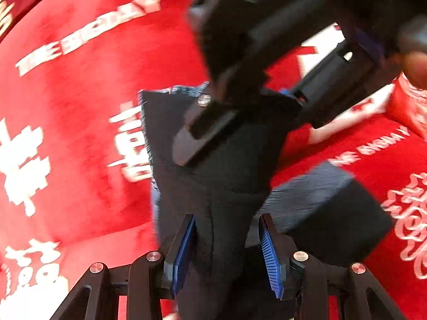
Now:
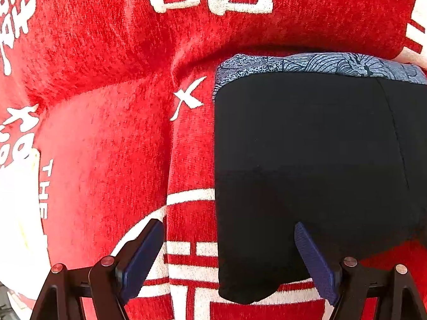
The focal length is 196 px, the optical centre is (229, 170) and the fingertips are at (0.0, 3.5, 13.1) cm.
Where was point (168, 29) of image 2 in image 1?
[146, 193]
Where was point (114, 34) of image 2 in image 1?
[109, 198]
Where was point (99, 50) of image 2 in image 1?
[102, 208]
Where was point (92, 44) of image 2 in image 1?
[97, 204]
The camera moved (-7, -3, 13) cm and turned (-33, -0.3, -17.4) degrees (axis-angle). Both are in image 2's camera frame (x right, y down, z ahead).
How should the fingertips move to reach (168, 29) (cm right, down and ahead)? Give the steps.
In image 1: (146, 193)
Lens distortion: too large to triangulate
Depth ≈ 17.6 cm
Right of the camera ≈ -7.1 cm
Down from the camera ≈ -16.4 cm
From the fingertips = (right, down, depth) - fingertips = (-7.1, -16.4, 17.6) - (0.0, 3.5, 13.1) = (-7.1, -19.9, 4.5) cm
Between the fingers? no
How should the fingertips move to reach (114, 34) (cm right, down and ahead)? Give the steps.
In image 1: (109, 198)
Lens distortion: too large to triangulate
Depth ≈ 16.4 cm
Right of the camera ≈ -14.1 cm
Down from the camera ≈ -16.6 cm
From the fingertips = (right, down, depth) - fingertips = (-14.1, -16.6, 16.4) - (0.0, 3.5, 13.1) = (-14.1, -20.1, 3.3) cm
Between the fingers? no
